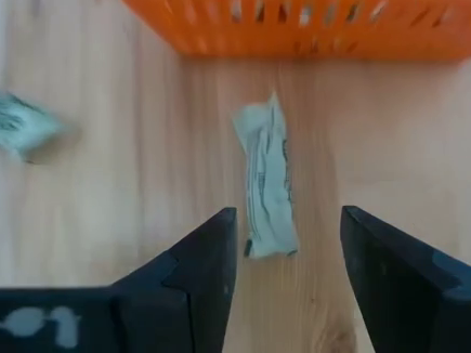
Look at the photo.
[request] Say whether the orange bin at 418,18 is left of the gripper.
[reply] no
